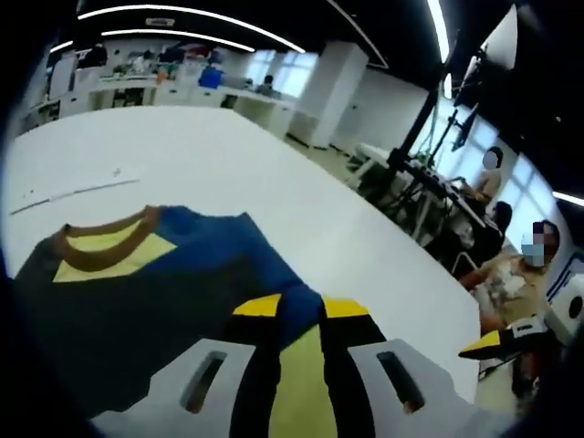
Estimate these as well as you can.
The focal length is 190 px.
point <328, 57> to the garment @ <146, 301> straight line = 451.5 cm.
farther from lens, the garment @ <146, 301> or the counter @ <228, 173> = The counter.
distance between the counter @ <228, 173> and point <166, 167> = 11.0 cm.
